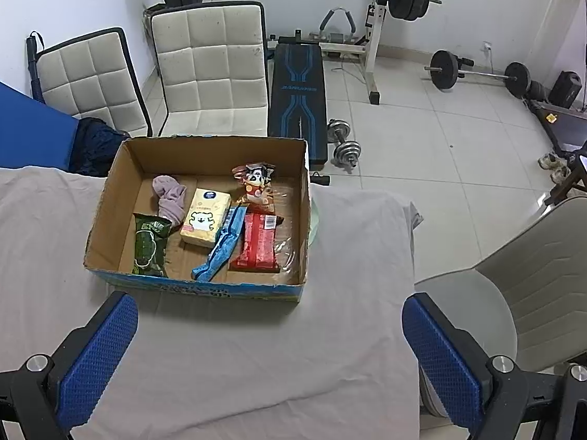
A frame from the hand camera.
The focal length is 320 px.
A person stands opposite the camera, facing it. Is 'reach right from the green pack at (149, 243)' the right advice for getting the red pack at (258, 249)? -> no
If you kept only the pixel columns with index above width / 2, would the yellow tissue pack at (205, 217) still be visible? -> no
Scanning sideways across the image, starting from which edge, right or left, would the yellow tissue pack at (205, 217) turn up later? -> right
